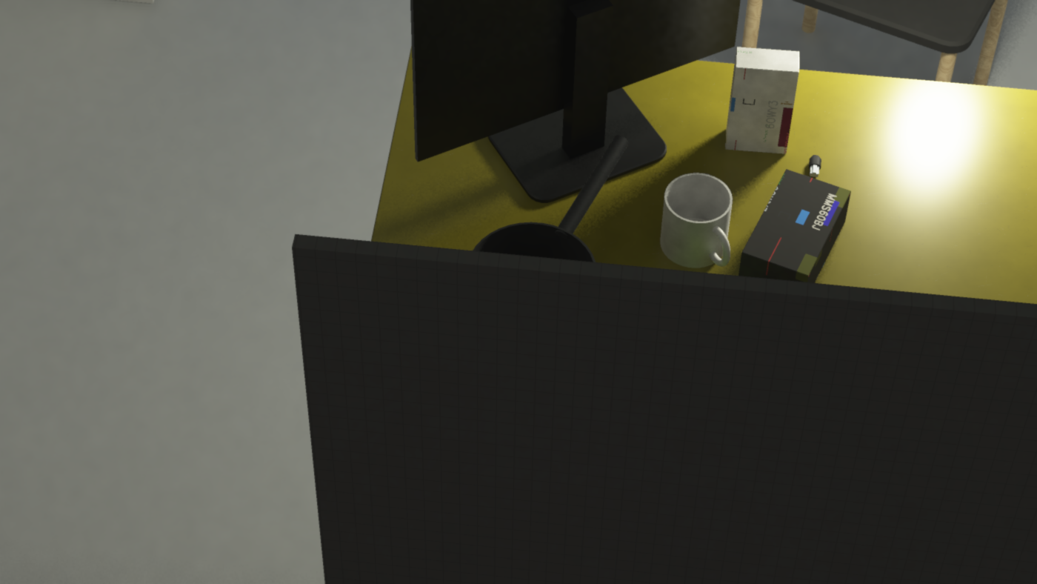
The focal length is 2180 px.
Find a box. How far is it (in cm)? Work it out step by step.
Location: (761, 100)
Edge pixels: (730, 96), (793, 104)
Apparent size = √((793 - 730)² + (104 - 96)²) = 64 px
Actual size ≈ 8.9 cm
Depth = focal length · actual size / apparent size = 2180 · 8.9 / 64 = 303.2 cm
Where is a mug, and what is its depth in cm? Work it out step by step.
Location: (696, 221)
Edge pixels: (662, 219), (729, 222)
Apparent size = √((729 - 662)² + (222 - 219)²) = 67 px
Actual size ≈ 8.9 cm
Depth = focal length · actual size / apparent size = 2180 · 8.9 / 67 = 289.6 cm
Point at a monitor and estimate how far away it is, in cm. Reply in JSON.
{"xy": [552, 78], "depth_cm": 299.4}
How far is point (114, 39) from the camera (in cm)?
456.8
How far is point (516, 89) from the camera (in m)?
2.972
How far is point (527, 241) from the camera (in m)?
2.925
